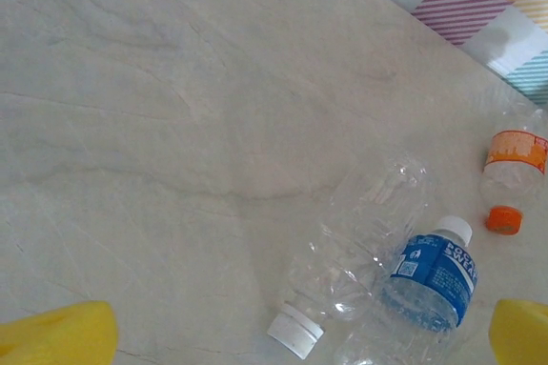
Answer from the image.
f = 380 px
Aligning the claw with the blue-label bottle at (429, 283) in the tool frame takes 9.0 cm to the right and 10.6 cm down.
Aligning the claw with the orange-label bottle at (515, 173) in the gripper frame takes 22.9 cm to the right and 9.6 cm down.
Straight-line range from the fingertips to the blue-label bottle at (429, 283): 19.2 cm.
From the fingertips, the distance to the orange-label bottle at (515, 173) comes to 38.1 cm.
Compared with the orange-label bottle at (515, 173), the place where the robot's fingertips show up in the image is lower.
